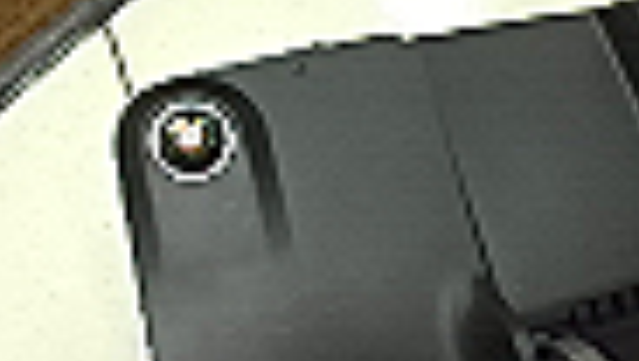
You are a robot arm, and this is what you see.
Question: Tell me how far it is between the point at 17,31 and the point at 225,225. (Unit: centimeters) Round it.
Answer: ~44 cm

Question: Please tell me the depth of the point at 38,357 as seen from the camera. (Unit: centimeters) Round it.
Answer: It's 71 cm away.

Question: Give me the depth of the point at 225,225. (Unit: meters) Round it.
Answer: Its depth is about 0.44 m.

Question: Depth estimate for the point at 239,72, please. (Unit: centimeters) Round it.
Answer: 46 cm from the camera.

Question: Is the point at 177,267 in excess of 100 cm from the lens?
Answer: Nope.

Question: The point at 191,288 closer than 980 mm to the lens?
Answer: Yep.

